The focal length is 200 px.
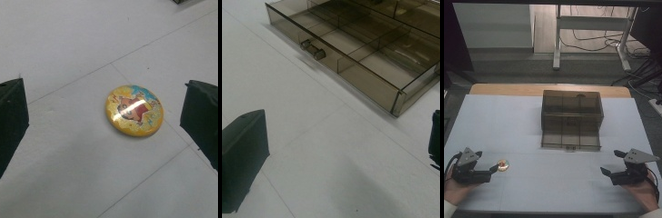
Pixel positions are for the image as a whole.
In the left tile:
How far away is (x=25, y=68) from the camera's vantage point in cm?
16.4

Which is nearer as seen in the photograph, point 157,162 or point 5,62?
point 157,162

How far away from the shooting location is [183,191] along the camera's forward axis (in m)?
0.128

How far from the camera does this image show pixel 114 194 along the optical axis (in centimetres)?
12.1

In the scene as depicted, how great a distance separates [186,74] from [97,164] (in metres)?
0.111

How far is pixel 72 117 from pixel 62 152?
0.028 meters

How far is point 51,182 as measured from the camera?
12.0cm

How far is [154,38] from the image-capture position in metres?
0.199

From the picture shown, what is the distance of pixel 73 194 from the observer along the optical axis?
11.8cm

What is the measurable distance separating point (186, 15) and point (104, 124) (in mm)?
163

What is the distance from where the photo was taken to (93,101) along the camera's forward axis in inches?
6.09

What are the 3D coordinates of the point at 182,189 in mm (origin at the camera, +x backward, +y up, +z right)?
(-128, -51, 46)

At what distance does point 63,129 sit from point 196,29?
0.564ft

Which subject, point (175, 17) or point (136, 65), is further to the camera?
point (175, 17)

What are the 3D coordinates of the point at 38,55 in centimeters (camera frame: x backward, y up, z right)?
(-17.4, 4.9, -6.4)

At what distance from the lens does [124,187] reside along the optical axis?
124 millimetres

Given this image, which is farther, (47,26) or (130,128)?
(47,26)
